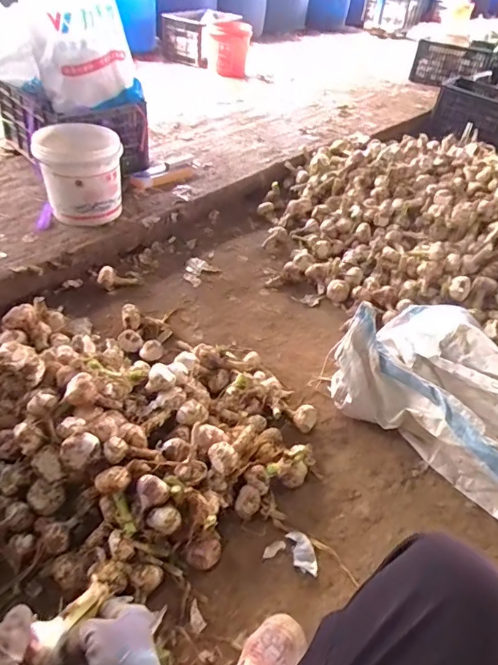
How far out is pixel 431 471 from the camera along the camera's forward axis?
2.983 ft

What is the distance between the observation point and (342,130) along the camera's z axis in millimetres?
1972

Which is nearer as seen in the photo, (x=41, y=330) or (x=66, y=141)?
(x=41, y=330)

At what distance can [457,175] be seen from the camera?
1445mm

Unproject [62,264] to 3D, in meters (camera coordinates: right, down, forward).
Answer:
(-0.481, -0.174, 1.194)

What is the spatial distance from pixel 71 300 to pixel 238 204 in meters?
0.686

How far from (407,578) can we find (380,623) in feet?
0.138

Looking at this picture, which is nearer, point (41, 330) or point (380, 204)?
point (41, 330)

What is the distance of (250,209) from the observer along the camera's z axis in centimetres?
163.9

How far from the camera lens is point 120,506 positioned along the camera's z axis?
0.715m

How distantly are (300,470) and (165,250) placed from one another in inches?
31.13

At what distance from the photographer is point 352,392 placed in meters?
0.923

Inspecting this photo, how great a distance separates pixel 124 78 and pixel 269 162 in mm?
540

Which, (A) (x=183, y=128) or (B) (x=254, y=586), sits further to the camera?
(A) (x=183, y=128)

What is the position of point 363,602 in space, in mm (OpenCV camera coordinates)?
(103, 244, 419)

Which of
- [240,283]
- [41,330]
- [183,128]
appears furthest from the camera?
[183,128]

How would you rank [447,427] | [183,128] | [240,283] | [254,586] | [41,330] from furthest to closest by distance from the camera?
[183,128] > [240,283] > [41,330] > [447,427] > [254,586]

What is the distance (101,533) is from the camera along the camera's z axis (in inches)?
28.79

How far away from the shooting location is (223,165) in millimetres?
1645

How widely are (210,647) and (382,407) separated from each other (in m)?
0.525

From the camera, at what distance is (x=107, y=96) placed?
1321 mm

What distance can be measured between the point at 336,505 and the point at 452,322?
1.556ft

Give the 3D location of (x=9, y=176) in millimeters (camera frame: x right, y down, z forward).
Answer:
(-765, -497, 1475)
